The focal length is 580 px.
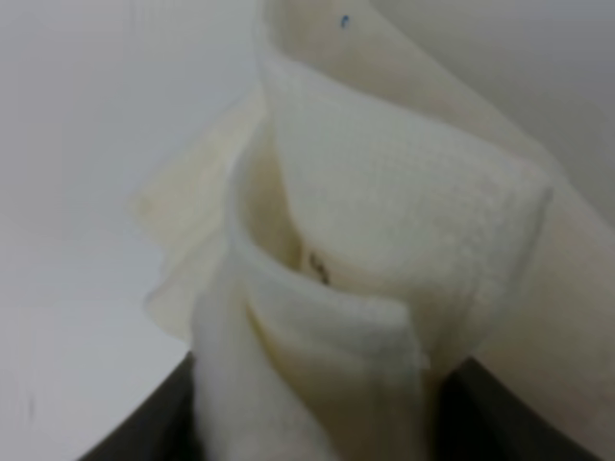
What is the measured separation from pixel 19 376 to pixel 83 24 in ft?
0.56

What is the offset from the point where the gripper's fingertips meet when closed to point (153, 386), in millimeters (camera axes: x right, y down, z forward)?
(-67, 34, 124)

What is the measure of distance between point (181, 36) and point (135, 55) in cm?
2.5

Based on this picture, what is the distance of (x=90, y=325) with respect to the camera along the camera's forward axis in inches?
10.27

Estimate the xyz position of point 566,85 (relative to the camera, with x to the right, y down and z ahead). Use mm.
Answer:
(69, -39, 159)

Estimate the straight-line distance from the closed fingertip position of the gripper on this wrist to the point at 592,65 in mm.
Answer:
108

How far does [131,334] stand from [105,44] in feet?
0.40

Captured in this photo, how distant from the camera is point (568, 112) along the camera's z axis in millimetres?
159

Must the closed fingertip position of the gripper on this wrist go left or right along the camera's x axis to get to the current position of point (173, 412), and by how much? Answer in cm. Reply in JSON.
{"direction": "left", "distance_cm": 2.4}

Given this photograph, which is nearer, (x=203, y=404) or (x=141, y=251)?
(x=203, y=404)

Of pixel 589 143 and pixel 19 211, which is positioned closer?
pixel 589 143

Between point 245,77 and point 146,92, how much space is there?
0.05 m

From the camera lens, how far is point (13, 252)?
28.5 centimetres

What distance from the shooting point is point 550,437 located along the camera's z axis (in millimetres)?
84

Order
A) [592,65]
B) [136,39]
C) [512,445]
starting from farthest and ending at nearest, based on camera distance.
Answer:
[136,39] > [592,65] > [512,445]

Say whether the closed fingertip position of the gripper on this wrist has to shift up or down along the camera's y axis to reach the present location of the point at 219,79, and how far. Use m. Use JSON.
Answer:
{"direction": "up", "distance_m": 0.085}

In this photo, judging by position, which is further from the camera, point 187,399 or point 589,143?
point 589,143

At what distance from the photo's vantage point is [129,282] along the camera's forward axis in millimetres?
247

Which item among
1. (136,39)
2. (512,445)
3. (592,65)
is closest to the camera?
(512,445)

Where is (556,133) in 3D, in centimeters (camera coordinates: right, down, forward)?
(6.7, -2.7, 16.1)

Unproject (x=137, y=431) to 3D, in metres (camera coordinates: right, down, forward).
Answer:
(-0.025, 0.029, 0.087)

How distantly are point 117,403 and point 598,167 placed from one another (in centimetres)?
20.9

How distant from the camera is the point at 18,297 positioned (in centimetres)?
28.6

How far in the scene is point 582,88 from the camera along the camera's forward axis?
15.7 cm

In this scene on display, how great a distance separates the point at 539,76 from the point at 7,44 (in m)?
0.23

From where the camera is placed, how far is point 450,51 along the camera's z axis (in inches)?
6.83

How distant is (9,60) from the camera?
268mm
